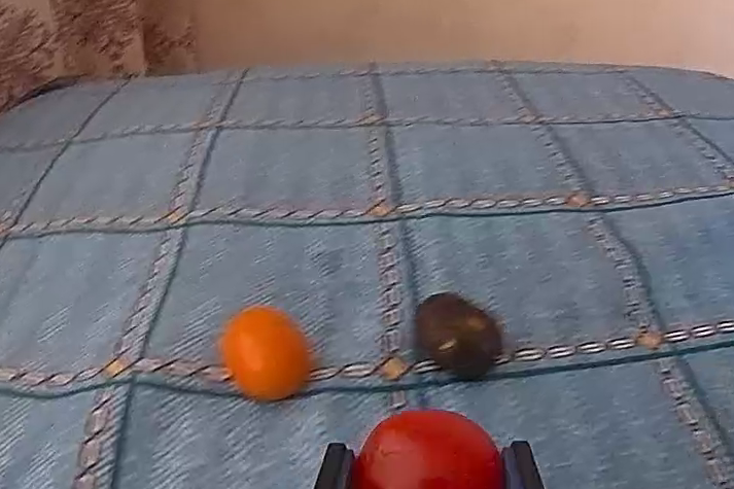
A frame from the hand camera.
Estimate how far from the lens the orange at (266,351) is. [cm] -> 25.0 cm
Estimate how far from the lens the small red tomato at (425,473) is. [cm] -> 10.9 cm
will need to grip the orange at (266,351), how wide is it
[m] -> 0.035 m
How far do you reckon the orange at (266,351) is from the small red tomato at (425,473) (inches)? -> 6.1 in
